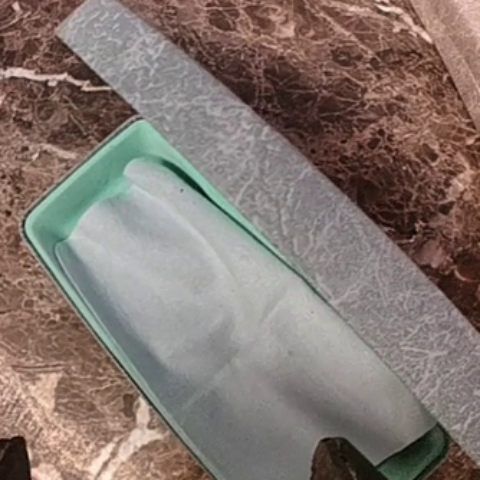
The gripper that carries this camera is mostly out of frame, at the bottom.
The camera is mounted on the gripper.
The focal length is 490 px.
**Question:** How far does the camera sit from the pale cloth at column 226, row 331? Tell me briefly.
**Answer:** About 0.159 meters.

**Question:** Could you work out how far sideways the hand must move to line up with the pale cloth at column 226, row 331? Tell me briefly.
**Answer:** 0.018 meters to the right, roughly.

